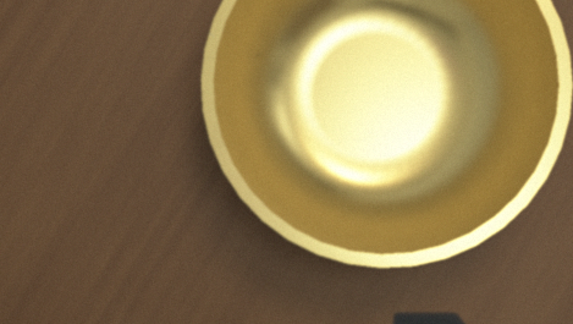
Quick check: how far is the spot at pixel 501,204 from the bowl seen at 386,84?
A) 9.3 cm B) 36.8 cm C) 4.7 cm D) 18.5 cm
C
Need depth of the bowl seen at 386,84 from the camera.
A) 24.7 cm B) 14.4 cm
A
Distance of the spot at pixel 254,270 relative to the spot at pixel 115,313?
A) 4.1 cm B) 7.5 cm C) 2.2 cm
A
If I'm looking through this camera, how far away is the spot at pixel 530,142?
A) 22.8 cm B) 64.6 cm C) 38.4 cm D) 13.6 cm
A
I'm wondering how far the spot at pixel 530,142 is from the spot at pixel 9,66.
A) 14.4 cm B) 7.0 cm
A
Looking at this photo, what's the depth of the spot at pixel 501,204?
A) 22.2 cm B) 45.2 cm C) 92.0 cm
A
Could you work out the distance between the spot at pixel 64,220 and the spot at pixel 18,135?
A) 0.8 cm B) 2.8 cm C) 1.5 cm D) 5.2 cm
B
